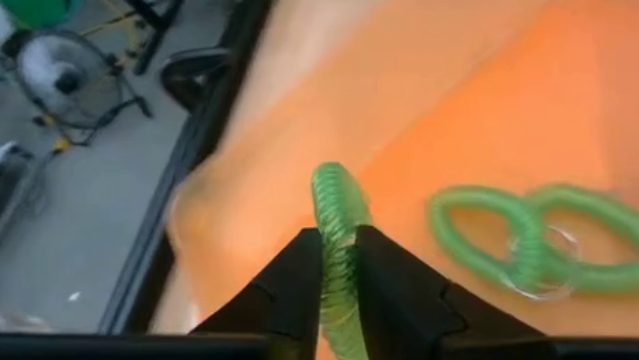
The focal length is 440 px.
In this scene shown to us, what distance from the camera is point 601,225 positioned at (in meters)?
0.169

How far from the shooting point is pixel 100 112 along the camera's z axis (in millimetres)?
2260

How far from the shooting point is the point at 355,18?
1.080ft

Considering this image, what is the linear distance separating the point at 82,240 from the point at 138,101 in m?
0.743

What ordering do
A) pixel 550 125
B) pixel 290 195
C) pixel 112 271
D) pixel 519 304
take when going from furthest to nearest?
pixel 112 271 → pixel 290 195 → pixel 550 125 → pixel 519 304

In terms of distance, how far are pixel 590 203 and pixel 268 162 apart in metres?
0.140

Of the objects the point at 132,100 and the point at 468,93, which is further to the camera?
the point at 132,100

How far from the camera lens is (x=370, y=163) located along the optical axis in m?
0.249

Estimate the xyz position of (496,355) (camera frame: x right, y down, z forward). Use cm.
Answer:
(1.7, 1.7, 4.5)

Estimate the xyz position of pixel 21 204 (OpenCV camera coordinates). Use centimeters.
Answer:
(-167.0, 13.8, 238.9)

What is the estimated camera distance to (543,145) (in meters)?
0.205

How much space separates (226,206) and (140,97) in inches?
88.63

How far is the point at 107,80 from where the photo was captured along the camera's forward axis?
7.171ft

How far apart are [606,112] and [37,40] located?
95.44 inches

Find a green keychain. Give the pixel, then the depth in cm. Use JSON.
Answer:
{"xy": [335, 248], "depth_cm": 10.1}

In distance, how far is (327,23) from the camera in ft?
1.125

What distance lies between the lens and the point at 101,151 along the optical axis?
2239mm

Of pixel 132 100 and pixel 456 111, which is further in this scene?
pixel 132 100
